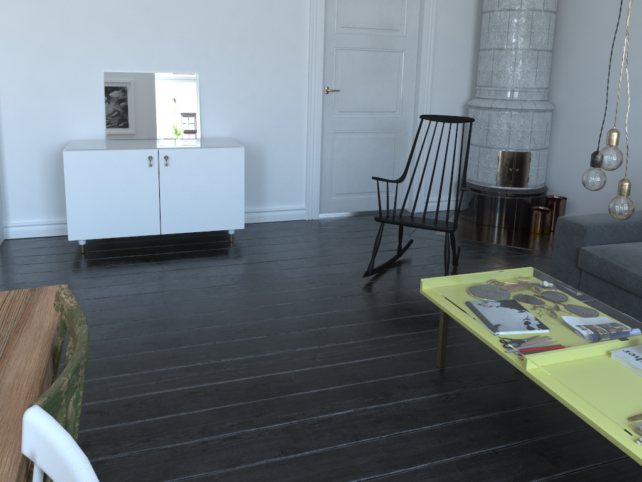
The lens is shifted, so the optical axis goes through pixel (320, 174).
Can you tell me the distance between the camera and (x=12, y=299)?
139 centimetres

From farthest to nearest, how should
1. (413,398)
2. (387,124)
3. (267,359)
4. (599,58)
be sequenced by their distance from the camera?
(387,124)
(599,58)
(267,359)
(413,398)

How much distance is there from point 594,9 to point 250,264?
11.0 ft

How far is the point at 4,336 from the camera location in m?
1.20

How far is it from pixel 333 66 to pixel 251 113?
82 centimetres

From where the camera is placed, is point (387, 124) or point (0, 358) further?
point (387, 124)

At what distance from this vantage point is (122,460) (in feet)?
6.07

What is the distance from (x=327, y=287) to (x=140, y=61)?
2.24 m

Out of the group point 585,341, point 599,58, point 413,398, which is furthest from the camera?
point 585,341

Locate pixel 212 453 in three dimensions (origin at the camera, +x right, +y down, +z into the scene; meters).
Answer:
(-0.37, 0.95, 1.90)

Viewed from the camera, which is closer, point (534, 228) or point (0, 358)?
point (0, 358)

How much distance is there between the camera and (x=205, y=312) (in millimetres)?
2982

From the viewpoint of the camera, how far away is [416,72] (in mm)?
5009

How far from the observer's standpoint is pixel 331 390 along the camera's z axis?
2286 millimetres

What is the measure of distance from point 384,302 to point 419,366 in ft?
2.26

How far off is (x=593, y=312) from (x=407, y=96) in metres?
7.64

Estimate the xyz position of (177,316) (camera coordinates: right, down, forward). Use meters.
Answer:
(-0.76, 0.75, 2.92)

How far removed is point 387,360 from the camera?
253cm

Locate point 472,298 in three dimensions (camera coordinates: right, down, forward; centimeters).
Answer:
(284, 231, 1034)

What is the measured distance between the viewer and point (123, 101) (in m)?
4.17

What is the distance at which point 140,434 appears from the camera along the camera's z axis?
198cm

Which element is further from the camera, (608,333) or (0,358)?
(608,333)

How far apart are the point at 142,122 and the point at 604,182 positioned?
3.37 metres
